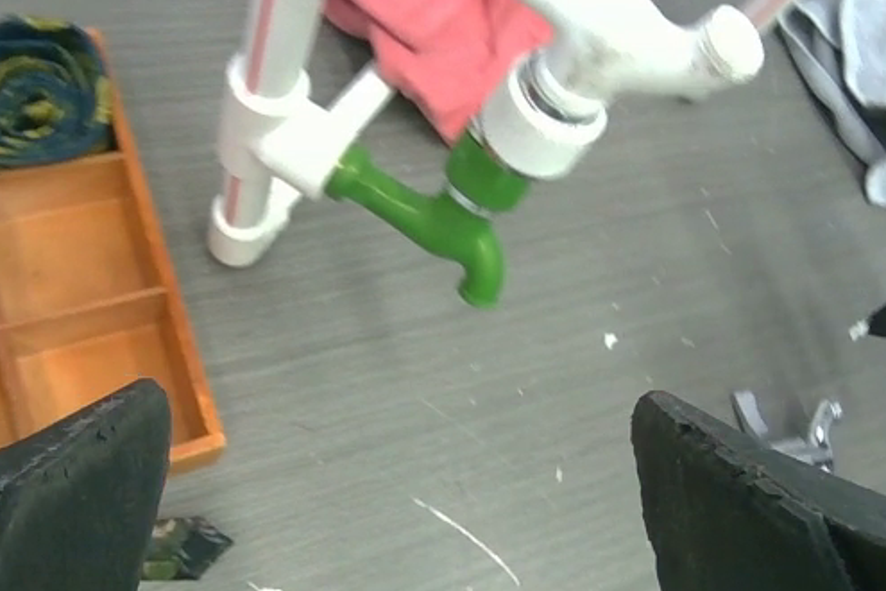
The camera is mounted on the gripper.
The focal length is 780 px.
(1) Figure out the distance from the fingertips to the green tap.
Solution: 0.203 m
